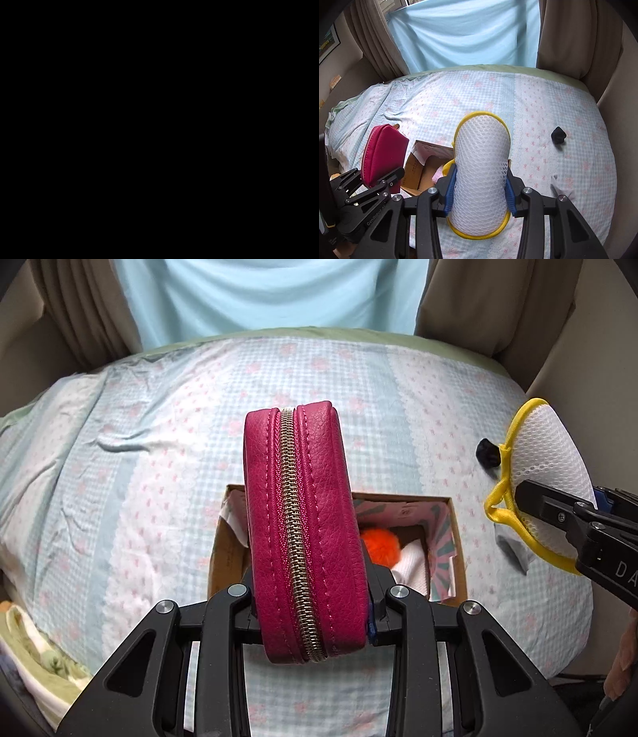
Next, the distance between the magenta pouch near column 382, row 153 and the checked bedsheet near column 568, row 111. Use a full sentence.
The straight-line distance between the magenta pouch near column 382, row 153 and the checked bedsheet near column 568, row 111 is 66.7 cm.
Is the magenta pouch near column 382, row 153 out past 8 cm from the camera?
yes
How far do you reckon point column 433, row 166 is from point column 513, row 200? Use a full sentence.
Between point column 433, row 166 and point column 513, row 200, the distance is 41.4 cm.
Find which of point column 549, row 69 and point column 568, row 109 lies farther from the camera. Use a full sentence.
Depth comparison of point column 549, row 69 and point column 568, row 109: the farther is point column 549, row 69.
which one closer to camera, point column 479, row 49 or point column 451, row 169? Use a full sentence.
From the camera's viewpoint, the closer of point column 479, row 49 and point column 451, row 169 is point column 451, row 169.
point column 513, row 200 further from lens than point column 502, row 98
no
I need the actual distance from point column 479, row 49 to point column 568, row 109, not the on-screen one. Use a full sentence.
Between point column 479, row 49 and point column 568, row 109, the distance is 80.4 cm.
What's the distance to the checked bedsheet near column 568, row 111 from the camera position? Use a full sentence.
The distance between the lens and the checked bedsheet near column 568, row 111 is 46.1 cm.
